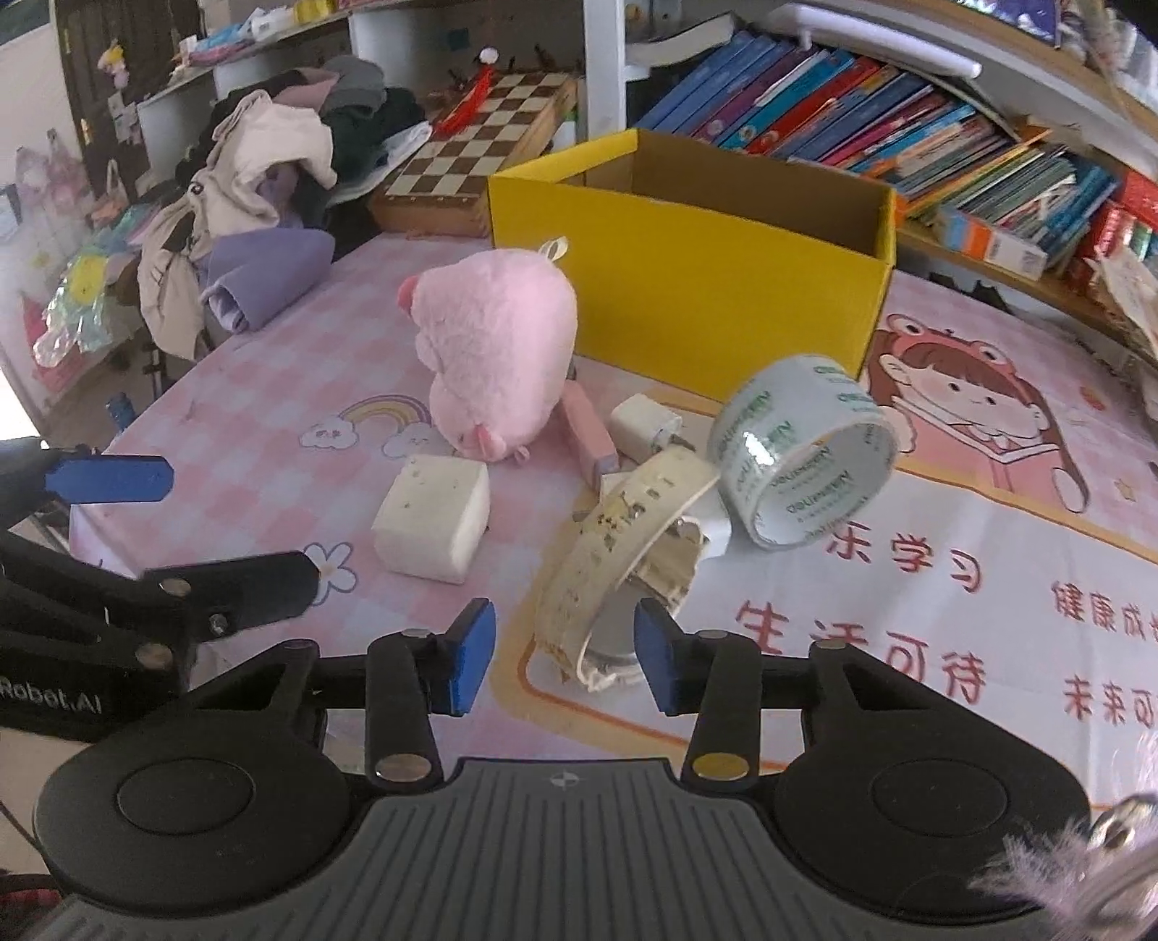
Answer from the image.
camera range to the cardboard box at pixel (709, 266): 0.261m.
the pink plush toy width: 0.072m.
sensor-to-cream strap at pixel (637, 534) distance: 0.157m.
